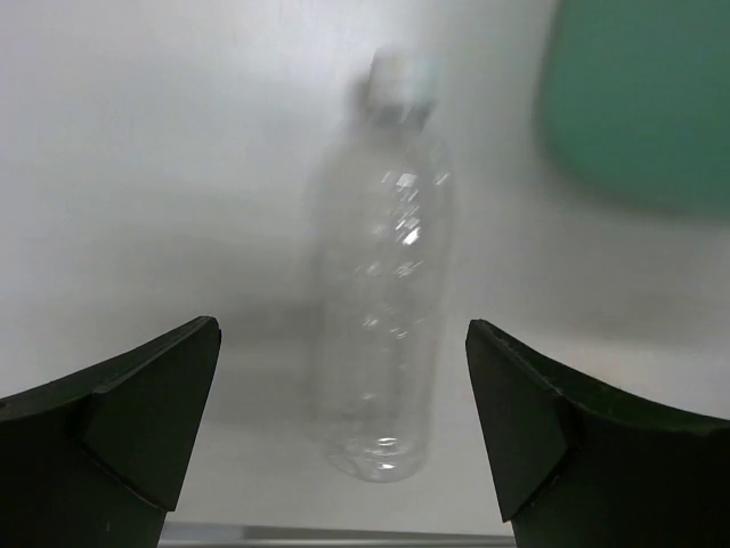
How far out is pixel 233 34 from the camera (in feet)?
0.728

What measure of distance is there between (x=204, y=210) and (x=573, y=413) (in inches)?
8.43

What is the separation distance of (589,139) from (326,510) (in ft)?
0.969

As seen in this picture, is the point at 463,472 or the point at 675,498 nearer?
the point at 675,498

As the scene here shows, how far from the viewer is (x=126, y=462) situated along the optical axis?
0.307ft

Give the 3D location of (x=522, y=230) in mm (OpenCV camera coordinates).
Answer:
(102, -30, 275)

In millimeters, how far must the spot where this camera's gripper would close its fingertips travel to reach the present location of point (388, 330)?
132

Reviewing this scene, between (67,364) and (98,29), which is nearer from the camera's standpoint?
(98,29)

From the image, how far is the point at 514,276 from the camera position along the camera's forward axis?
28.2cm

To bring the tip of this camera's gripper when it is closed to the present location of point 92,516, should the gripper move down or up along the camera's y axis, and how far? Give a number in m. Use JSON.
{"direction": "down", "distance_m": 0.028}

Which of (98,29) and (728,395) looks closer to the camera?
(98,29)

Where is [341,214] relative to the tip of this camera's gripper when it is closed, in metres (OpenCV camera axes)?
(-0.003, -0.053, 0.105)

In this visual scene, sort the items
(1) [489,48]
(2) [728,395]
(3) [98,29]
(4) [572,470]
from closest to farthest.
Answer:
(4) [572,470], (3) [98,29], (1) [489,48], (2) [728,395]

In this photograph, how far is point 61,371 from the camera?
254 millimetres

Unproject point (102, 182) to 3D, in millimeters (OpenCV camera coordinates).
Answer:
(-132, -50, 231)

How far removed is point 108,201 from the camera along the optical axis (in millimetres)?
234

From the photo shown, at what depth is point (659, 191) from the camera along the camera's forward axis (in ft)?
0.925

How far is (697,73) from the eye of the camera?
0.264 meters

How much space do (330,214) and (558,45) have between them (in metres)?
0.158

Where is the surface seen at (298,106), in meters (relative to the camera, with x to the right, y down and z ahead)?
(-0.031, -0.091, 0.236)

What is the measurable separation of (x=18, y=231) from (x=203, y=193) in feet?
0.317

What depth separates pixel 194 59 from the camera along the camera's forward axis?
22.2cm

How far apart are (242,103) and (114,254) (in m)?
0.106

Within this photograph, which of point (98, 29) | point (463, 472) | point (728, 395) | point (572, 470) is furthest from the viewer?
point (728, 395)

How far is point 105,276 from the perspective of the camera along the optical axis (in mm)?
244

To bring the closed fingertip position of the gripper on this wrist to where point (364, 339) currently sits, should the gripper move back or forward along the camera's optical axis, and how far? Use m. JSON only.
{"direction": "forward", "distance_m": 0.128}

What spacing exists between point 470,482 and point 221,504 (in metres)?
0.174
